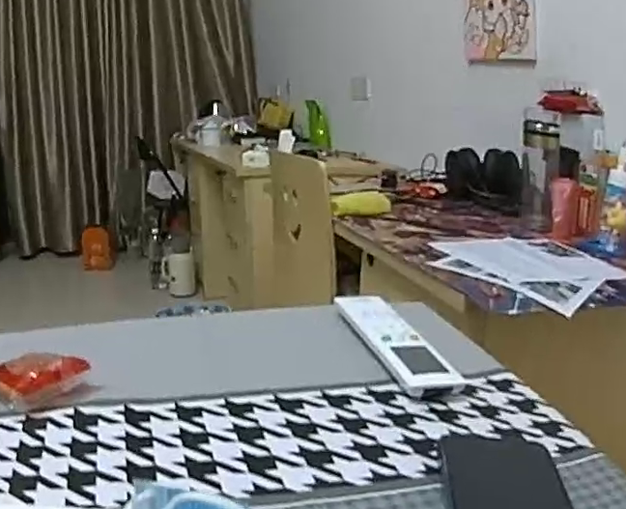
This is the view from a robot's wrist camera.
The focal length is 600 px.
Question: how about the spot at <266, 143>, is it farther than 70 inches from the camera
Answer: Yep

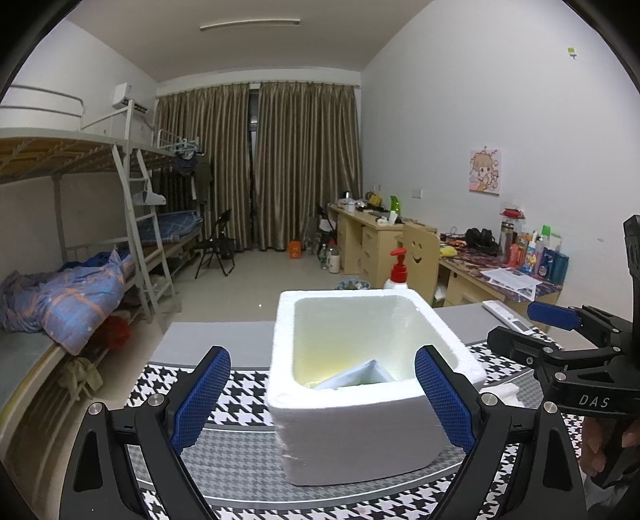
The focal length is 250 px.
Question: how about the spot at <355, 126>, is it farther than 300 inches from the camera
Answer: Nope

